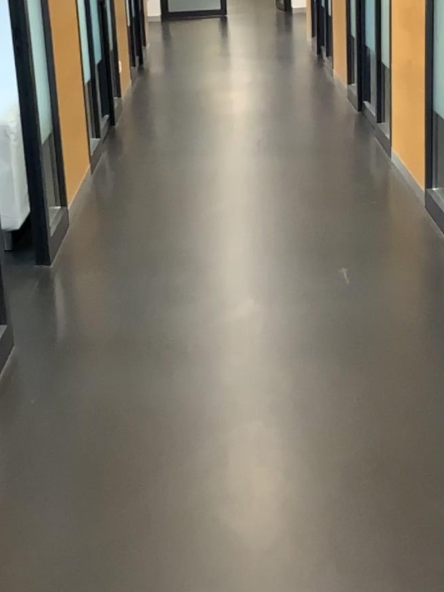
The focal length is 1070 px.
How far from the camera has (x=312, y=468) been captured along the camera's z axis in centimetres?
302

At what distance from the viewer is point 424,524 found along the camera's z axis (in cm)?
274

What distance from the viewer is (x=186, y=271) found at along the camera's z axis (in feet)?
15.1

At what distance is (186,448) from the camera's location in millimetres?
3168

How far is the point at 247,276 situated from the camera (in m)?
4.51

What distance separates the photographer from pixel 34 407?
3.45 metres
